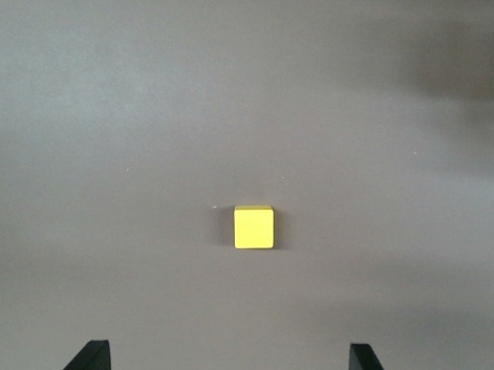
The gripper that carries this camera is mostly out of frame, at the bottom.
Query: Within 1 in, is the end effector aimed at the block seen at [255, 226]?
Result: Yes.
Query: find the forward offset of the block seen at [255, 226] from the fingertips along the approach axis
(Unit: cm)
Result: 35.4
